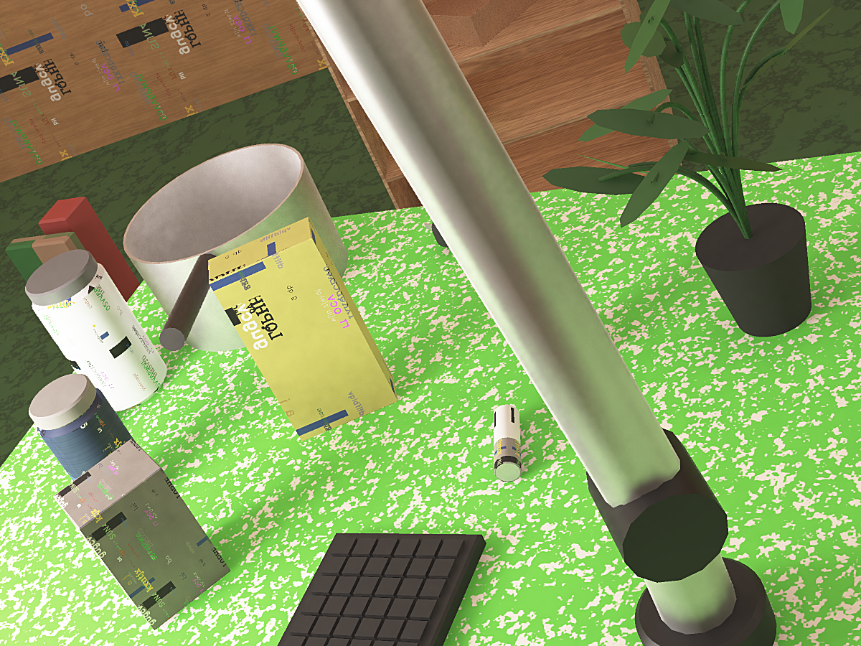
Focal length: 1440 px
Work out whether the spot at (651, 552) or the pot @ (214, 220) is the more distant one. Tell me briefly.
The more distant is the pot @ (214, 220).
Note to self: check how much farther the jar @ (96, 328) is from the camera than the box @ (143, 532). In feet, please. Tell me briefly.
Just about 0.8 ft.
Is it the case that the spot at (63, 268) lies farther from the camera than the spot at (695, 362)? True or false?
True
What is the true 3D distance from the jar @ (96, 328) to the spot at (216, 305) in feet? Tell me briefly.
Looks like 0.4 ft.
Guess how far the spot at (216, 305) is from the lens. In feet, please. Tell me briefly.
Roughly 4.6 ft from the viewpoint.
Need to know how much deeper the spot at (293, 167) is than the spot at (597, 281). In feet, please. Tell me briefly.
It's 0.7 ft deeper.
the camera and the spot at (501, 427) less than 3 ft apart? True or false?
False
